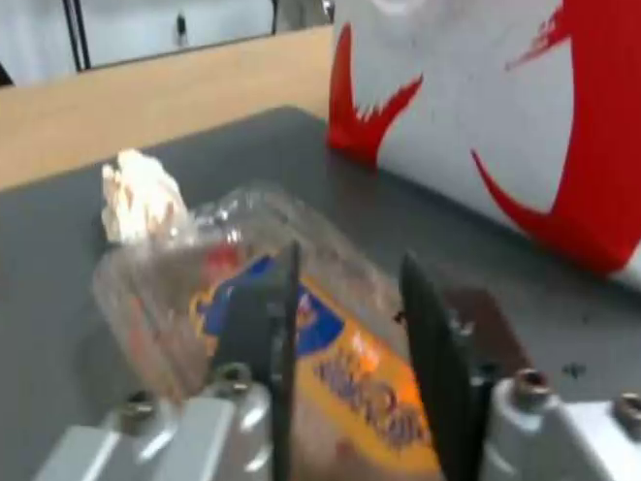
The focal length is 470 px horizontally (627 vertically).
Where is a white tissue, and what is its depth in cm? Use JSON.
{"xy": [144, 200], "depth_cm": 26.8}
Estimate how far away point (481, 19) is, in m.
0.241
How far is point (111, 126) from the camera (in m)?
0.454
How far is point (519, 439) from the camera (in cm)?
7.9
